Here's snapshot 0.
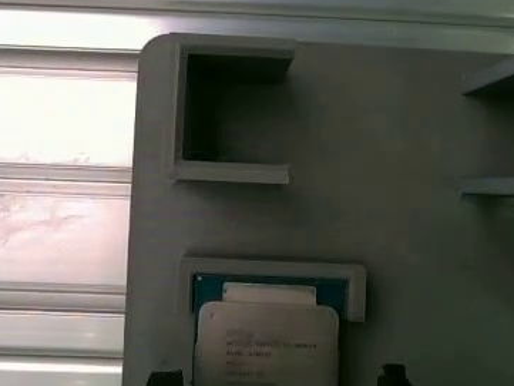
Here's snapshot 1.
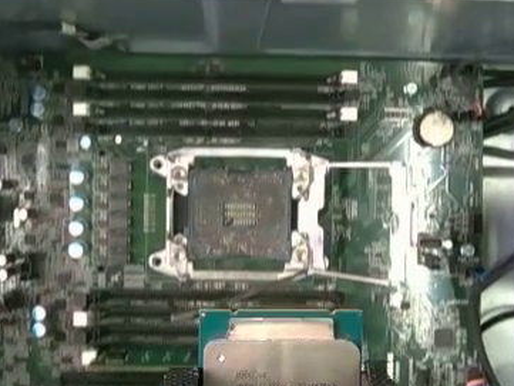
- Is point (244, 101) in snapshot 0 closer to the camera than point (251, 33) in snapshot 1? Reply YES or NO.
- YES.
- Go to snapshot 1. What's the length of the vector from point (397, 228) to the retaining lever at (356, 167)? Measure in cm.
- 4.3 centimetres.
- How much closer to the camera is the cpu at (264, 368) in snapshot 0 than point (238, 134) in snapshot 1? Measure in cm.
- 15.3 centimetres.
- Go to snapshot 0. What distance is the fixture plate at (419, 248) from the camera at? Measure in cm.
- 18.8 centimetres.
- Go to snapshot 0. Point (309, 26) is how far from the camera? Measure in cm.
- 19.2 centimetres.
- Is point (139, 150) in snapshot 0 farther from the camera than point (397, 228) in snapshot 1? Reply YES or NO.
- NO.
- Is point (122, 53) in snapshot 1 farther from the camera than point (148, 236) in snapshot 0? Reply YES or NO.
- YES.
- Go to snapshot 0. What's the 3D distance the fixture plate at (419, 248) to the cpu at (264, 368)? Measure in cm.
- 6.4 centimetres.
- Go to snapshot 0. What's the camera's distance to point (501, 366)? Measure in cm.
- 19.1 centimetres.
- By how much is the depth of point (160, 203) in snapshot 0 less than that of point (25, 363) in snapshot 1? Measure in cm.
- 14.1 centimetres.
